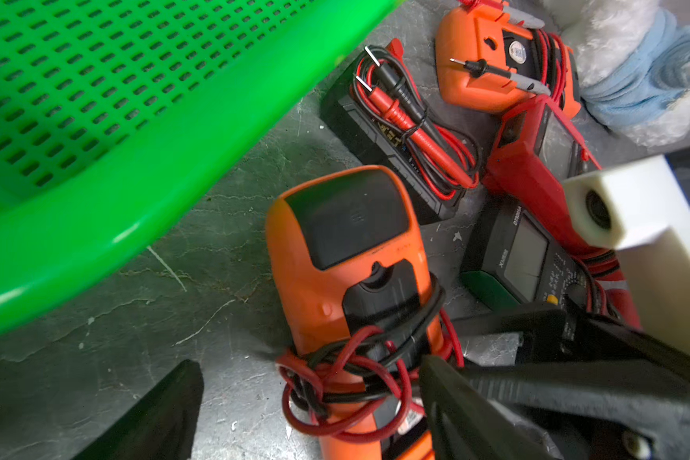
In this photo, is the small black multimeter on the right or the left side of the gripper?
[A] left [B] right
[B] right
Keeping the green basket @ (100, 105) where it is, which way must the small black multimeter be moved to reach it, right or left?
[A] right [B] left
[B] left
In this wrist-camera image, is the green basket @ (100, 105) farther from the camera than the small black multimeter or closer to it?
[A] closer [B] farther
[A] closer
